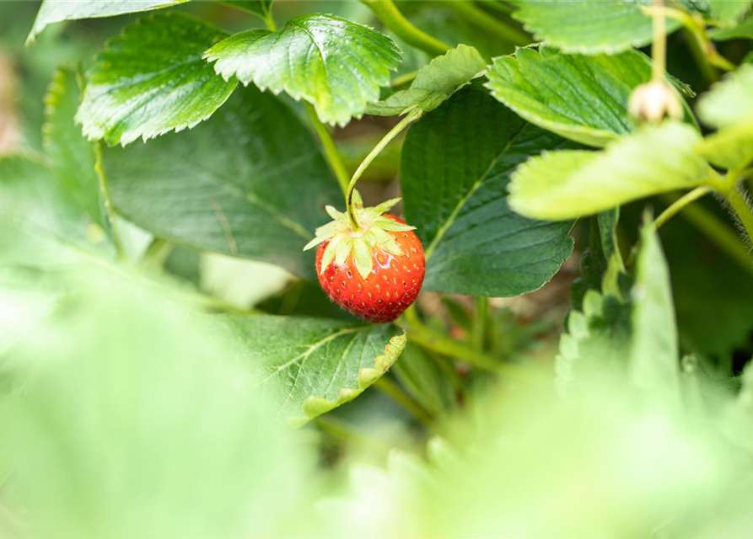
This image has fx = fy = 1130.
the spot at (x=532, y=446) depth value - 20.7 centimeters
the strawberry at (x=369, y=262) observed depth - 26.0 centimeters
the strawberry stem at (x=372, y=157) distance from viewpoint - 24.5 centimeters
